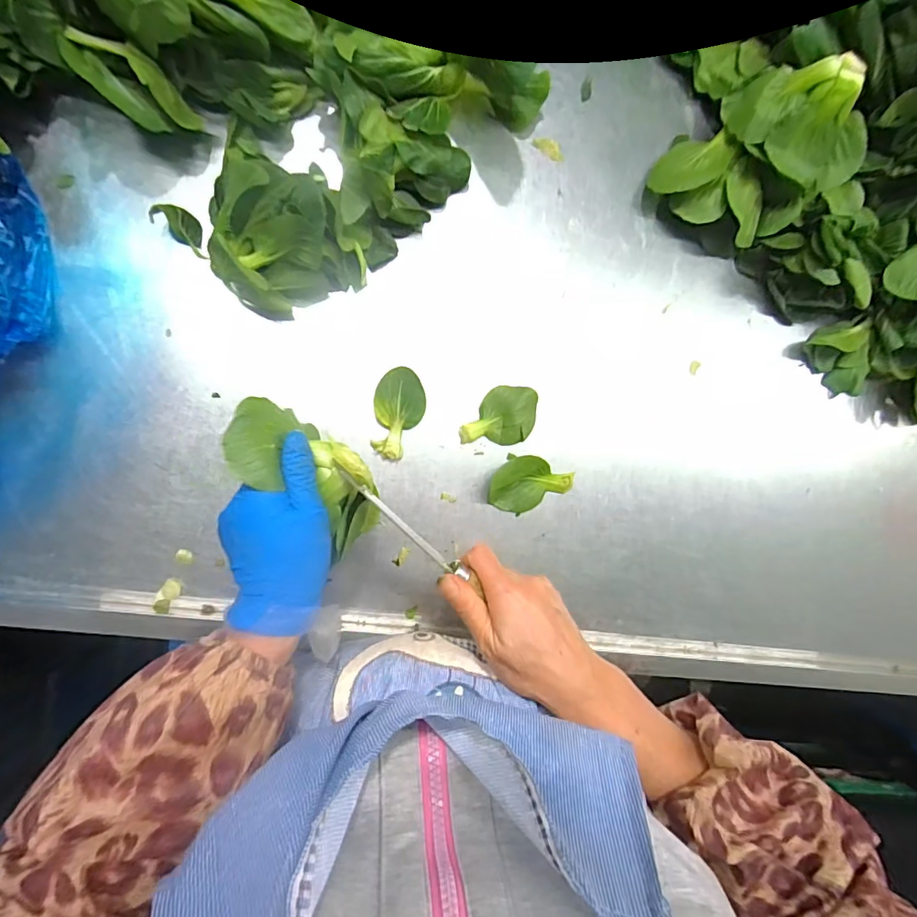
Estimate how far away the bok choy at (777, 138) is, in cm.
43.6
